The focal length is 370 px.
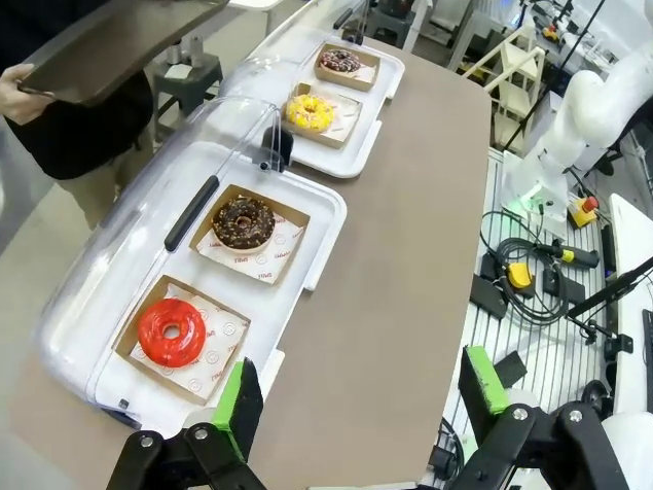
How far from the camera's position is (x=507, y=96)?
1.857 meters

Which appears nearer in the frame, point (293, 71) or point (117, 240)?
point (117, 240)

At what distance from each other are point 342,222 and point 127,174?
760mm

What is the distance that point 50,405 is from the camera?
1.259 feet

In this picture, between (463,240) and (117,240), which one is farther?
(463,240)

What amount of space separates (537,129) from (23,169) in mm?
2979

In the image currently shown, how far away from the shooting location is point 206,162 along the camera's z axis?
0.411 meters

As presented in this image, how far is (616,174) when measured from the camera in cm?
243.5

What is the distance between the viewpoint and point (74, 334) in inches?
11.42

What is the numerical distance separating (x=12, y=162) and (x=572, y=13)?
3.632m

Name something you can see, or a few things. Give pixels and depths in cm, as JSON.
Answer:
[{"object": "red donut", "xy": [170, 331], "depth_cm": 45.7}]

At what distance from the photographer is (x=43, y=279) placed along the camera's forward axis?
4.245 feet

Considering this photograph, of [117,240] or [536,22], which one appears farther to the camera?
[536,22]

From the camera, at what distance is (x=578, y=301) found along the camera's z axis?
0.795 m

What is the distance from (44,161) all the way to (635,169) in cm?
406.9

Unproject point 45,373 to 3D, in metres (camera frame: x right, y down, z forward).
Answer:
(-0.403, 0.182, 0.403)

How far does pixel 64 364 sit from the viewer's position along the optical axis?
0.272 meters

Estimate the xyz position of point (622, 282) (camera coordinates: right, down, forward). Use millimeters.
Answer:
(564, 69, 548)
